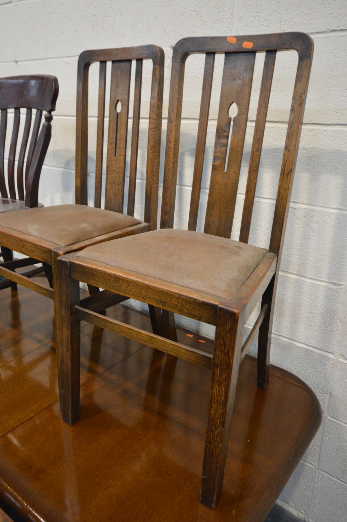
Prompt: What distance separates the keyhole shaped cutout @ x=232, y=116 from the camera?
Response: 1322 millimetres

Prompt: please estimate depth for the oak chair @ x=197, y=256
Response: 1020 millimetres

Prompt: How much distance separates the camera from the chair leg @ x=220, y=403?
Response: 915 millimetres

